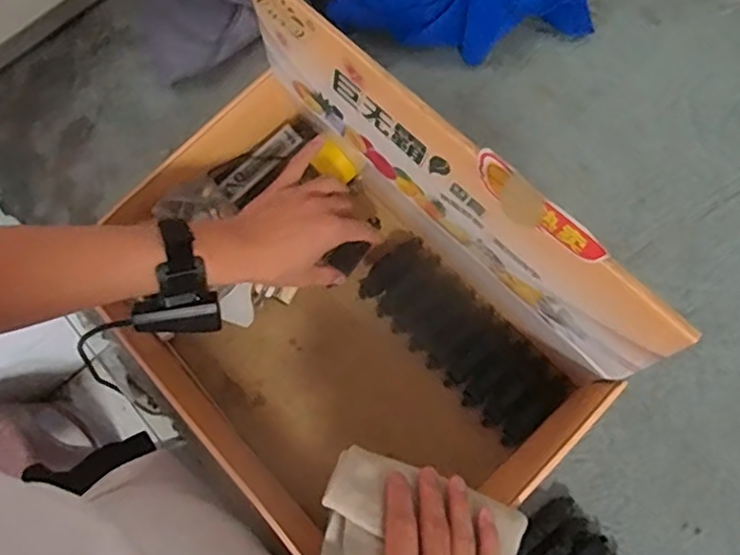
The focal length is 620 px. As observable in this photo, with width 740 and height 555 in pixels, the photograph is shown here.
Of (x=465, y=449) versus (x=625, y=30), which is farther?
(x=625, y=30)

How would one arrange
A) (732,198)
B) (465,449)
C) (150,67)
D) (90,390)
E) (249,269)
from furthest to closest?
(90,390) > (150,67) > (732,198) > (465,449) > (249,269)

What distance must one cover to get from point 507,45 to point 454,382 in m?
0.402

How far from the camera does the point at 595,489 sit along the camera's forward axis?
1.896 ft

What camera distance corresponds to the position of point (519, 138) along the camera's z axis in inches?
26.61

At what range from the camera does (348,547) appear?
1.358ft

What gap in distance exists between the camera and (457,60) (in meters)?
0.717

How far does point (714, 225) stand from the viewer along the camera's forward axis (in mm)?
647

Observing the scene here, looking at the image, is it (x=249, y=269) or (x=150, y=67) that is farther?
(x=150, y=67)

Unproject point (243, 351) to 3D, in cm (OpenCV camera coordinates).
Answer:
(-12.8, 7.4, 62.8)

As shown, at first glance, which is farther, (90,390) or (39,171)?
(90,390)

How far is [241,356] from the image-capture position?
626mm

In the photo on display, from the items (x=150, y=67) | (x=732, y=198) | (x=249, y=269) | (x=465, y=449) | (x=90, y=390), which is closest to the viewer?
(x=249, y=269)

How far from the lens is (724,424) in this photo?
58.2 cm

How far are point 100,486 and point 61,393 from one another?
1.194m

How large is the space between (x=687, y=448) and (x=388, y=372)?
28.6cm

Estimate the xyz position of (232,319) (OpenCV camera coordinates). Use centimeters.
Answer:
(-13.9, 4.2, 62.9)

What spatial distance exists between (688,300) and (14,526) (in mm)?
589

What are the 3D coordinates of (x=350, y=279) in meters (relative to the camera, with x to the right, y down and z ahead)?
(-0.020, 0.002, 0.635)

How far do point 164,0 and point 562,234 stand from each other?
0.639m

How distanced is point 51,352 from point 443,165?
127.9 cm

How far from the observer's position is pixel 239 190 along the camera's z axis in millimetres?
636

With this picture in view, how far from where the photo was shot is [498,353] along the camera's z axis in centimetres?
58.8
